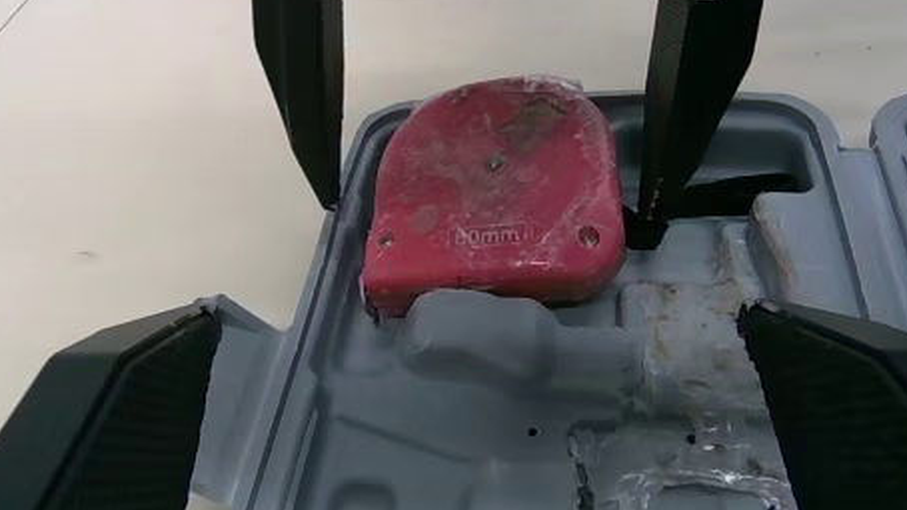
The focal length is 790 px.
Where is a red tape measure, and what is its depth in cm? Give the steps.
Location: (490, 189)
Edges: (373, 203), (620, 184)
Apparent span = sqrt((620 - 373)**2 + (203 - 184)**2) = 248 px
Real span ~ 5.8 cm
Depth = focal length * real span / apparent span = 790 * 5.8 / 248 = 18.5 cm
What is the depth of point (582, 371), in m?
0.160
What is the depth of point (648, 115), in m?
0.174
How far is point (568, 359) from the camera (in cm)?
16.2
